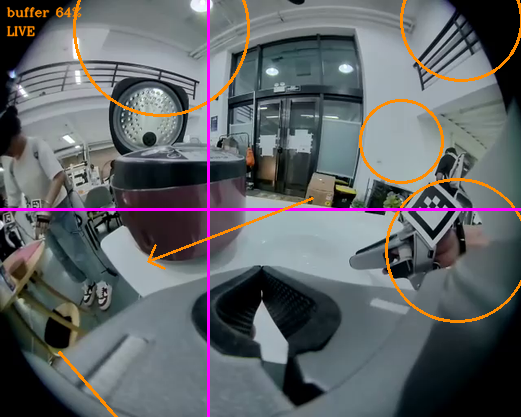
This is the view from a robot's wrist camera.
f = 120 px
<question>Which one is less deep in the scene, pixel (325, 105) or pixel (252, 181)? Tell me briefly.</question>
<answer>Comparing pixel (325, 105) with pixel (252, 181), the nearer to the camera is pixel (325, 105).</answer>
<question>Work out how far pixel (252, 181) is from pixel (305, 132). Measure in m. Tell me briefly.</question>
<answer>Measured point to point, pixel (252, 181) and pixel (305, 132) are 1.89 meters apart.</answer>
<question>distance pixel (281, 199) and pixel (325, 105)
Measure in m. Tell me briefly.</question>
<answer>The Euclidean distance from pixel (281, 199) to pixel (325, 105) measures 2.42 meters.</answer>
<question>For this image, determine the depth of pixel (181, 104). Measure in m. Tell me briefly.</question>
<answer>Pixel (181, 104) lies at roughly 0.31 meters from the camera.</answer>
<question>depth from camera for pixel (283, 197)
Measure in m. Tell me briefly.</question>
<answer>Along the camera's viewing axis, pixel (283, 197) is 2.93 meters out.</answer>
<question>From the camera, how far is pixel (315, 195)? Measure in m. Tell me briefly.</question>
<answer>The camera sees pixel (315, 195) at a depth of 2.07 meters.</answer>
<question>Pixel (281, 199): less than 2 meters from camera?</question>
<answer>No</answer>
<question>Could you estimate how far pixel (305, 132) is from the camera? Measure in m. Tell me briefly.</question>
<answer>The depth of pixel (305, 132) is 2.48 meters.</answer>
